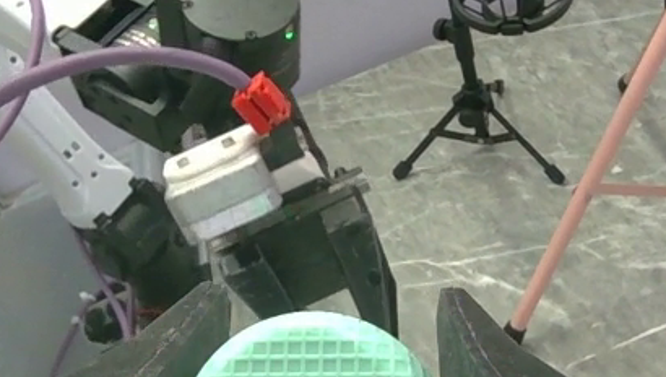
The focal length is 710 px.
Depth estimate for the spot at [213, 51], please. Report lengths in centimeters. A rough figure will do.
33 centimeters

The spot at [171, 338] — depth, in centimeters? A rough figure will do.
11 centimeters

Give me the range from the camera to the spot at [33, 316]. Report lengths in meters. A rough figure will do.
0.81 meters

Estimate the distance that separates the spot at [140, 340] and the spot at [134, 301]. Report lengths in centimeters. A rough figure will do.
64 centimeters

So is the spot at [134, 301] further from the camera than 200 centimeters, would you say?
No

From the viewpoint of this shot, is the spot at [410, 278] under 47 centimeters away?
No

